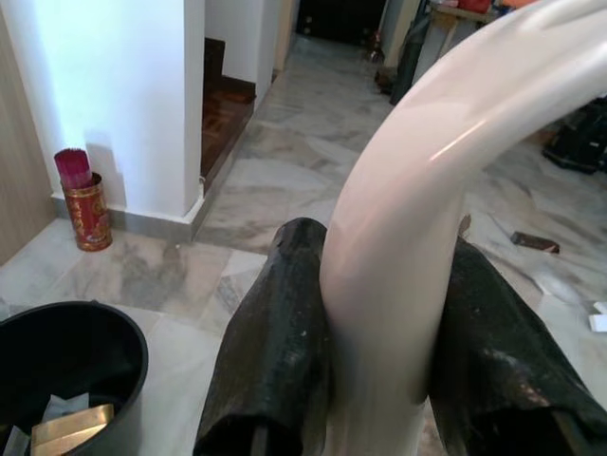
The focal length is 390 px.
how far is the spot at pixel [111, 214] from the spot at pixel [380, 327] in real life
roughly 131.1 centimetres

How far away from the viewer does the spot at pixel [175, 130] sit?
The camera is 104.5 centimetres from the spot at pixel [175, 130].

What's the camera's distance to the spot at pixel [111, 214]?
It's roughly 120.9 centimetres from the lens.

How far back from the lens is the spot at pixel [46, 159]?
112.6 centimetres or so.

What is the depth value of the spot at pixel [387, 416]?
It's roughly 7.2 centimetres from the lens.

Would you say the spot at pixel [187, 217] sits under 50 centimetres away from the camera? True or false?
False.

